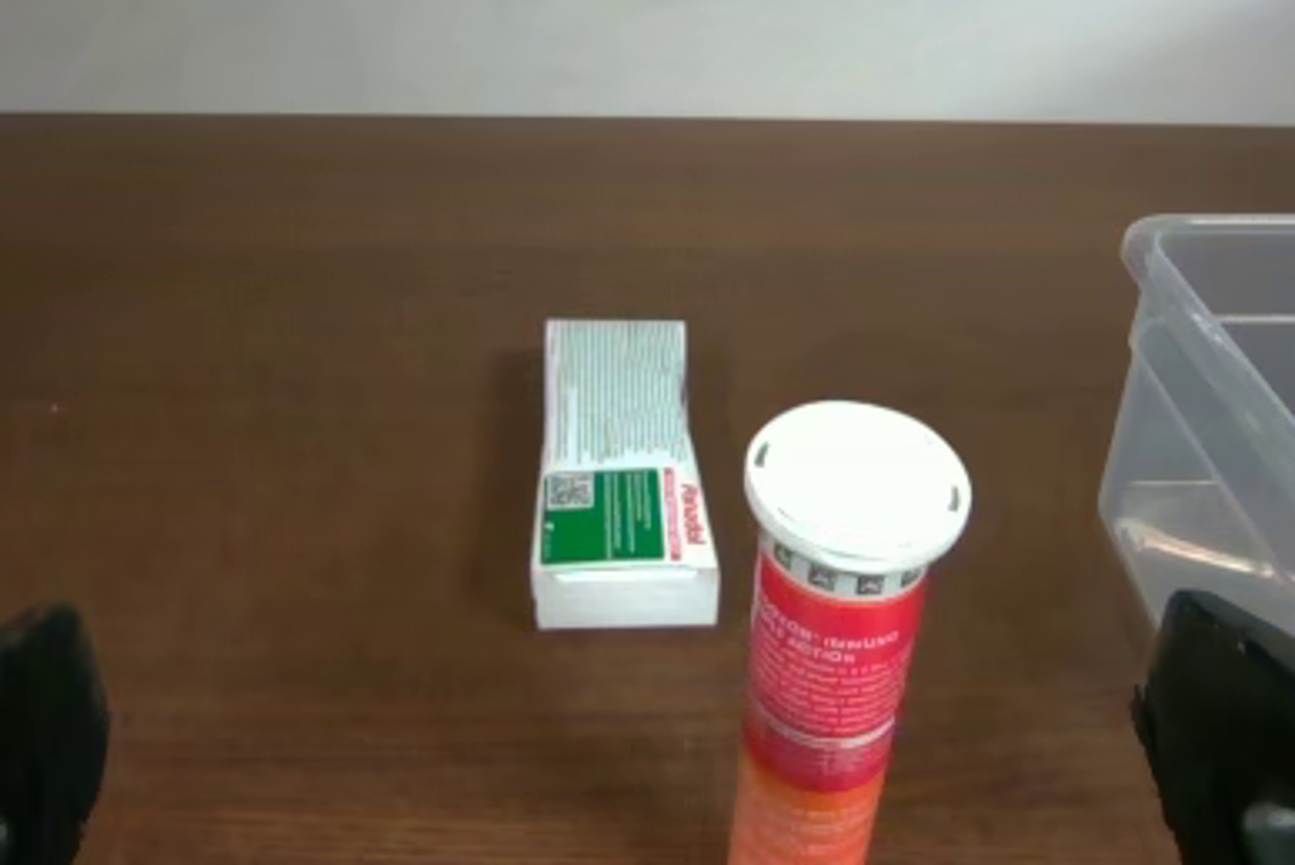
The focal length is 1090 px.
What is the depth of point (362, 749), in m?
0.28
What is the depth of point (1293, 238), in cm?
30.7
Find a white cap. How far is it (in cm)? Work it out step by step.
Pixel: (856, 482)
Edges: (749, 487), (969, 487)
Size in pixels = 969 − 749 = 220 px
Real size ≈ 3.3 cm
Distance from the camera = focal length × real size ÷ size in pixels = 1090 × 3.3 ÷ 220 = 16.4 cm
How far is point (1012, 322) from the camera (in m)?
0.45
